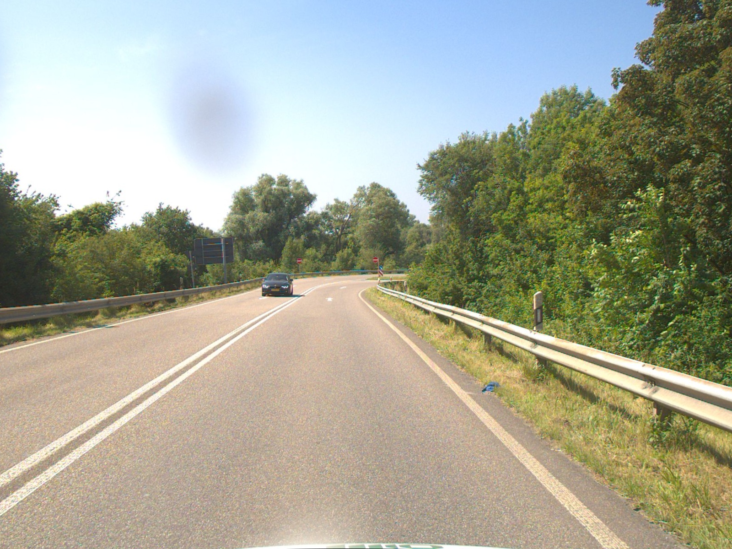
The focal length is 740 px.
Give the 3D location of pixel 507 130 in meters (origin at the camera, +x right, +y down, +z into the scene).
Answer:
(11.27, -10.92, 59.18)

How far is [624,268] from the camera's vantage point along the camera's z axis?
49.1 ft

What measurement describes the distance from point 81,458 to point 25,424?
1.68m

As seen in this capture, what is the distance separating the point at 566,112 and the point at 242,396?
55604mm

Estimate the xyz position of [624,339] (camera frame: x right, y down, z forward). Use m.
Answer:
(5.21, 1.24, 15.03)

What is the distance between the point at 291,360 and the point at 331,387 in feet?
9.99

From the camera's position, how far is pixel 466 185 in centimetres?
6792

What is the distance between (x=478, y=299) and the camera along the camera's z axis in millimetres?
40619

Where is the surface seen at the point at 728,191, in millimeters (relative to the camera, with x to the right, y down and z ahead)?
(10735, -2335, 22221)

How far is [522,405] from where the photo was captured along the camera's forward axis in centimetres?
842

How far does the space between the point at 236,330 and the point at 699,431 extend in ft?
45.0

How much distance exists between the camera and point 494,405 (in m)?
8.82

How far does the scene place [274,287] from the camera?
154 feet

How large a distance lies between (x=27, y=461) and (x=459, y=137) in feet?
229

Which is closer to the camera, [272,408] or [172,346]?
[272,408]

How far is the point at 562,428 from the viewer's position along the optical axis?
7.04 metres

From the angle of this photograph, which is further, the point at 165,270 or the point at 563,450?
the point at 165,270

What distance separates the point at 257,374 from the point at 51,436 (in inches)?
178

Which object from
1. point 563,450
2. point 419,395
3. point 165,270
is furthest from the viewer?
point 165,270

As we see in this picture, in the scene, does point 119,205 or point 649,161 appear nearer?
point 649,161

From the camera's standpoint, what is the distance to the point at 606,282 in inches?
605

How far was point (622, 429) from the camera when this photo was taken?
7001 millimetres

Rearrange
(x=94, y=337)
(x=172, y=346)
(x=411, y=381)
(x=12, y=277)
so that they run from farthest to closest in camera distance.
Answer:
(x=12, y=277) > (x=94, y=337) > (x=172, y=346) > (x=411, y=381)
